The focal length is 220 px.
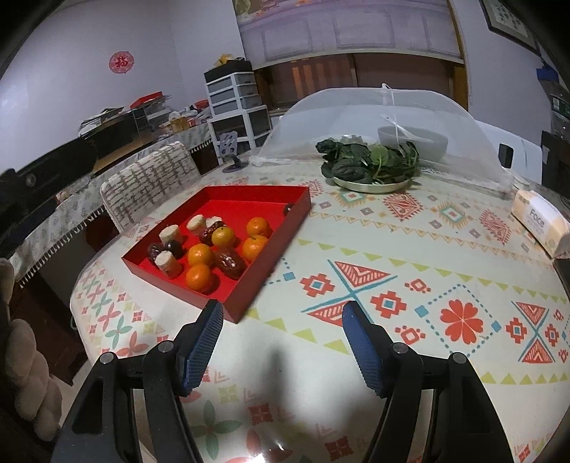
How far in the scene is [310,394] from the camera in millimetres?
142

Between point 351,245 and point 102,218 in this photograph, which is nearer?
point 351,245

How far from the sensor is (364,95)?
1.501 feet

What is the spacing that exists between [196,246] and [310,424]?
0.779 ft

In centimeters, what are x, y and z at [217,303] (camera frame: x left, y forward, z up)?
(3.4, 11.0, -3.1)

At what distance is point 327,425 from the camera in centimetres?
11.8

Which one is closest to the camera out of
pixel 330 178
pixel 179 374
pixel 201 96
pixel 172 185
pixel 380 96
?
pixel 179 374

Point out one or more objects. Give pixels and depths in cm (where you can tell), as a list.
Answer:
- white mesh food cover (382, 116)
- woven cover (149, 182): 65.4 cm
- grey bowl (431, 146): 34.9 cm

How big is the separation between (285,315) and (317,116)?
0.542 m

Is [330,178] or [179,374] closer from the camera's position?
[179,374]

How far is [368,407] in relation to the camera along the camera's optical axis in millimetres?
122

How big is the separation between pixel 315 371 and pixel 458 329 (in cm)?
14.3

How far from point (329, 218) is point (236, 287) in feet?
0.613

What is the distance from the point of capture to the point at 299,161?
1.811 ft

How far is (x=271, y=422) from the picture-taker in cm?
12.7

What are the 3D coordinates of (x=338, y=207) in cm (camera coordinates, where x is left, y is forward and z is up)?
(-9.3, 34.5, 6.3)

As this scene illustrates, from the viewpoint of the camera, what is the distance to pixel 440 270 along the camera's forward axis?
20.4cm

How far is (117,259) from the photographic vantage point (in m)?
0.352
